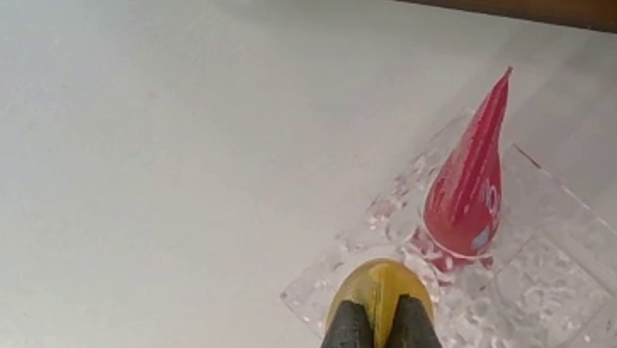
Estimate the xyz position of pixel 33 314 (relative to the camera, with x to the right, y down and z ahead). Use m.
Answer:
(-0.128, 0.067, 0.357)

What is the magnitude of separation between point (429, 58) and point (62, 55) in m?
0.184

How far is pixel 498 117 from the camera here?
0.660ft

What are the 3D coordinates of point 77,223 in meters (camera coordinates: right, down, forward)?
(-0.109, 0.024, 0.365)

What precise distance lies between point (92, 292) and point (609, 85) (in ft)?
0.870

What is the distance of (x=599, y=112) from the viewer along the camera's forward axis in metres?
0.340

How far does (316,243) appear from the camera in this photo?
345mm

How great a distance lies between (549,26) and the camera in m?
0.355

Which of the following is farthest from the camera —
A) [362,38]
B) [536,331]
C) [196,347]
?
[362,38]

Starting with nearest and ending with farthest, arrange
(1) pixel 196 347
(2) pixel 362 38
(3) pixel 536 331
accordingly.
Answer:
(3) pixel 536 331 → (1) pixel 196 347 → (2) pixel 362 38

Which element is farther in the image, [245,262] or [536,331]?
[245,262]

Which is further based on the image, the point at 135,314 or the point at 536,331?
the point at 135,314

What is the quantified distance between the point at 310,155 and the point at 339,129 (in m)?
0.019

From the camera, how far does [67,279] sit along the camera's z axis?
1.176 ft

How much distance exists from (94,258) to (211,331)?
0.221 feet

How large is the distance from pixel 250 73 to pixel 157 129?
0.053m

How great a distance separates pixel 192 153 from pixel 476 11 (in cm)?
15.2

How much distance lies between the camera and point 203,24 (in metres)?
0.381

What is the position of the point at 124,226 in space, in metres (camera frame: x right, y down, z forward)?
(-0.086, 0.026, 0.361)

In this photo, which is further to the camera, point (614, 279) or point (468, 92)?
point (468, 92)

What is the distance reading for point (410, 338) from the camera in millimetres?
111

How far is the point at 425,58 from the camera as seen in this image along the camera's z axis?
1.180 feet

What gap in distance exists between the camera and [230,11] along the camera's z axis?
380 mm
